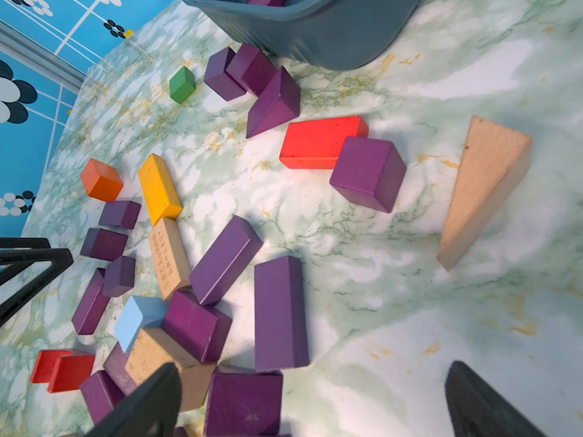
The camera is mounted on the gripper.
The straight-line distance between the gripper tips and the purple brick at [236, 245] is 4.9in.
The tan block at [157, 349] lies ahead of the gripper tips, along the gripper axis, by 2.8in.
Measured left/right from the fingertips, the tan block at [157, 349] sits 4.0in to the left.
Only counting the approach direction, the red block at [313, 142] is forward of the fingertip plane by 5.2in.
Pointing the fingers straight at the purple cube at [370, 167] calls for a shift of 1.3in to the right and 1.7in up.
In the wrist camera image, the vertical offset of the red block at [313, 142] from the gripper's pointing line is 1.7in up.
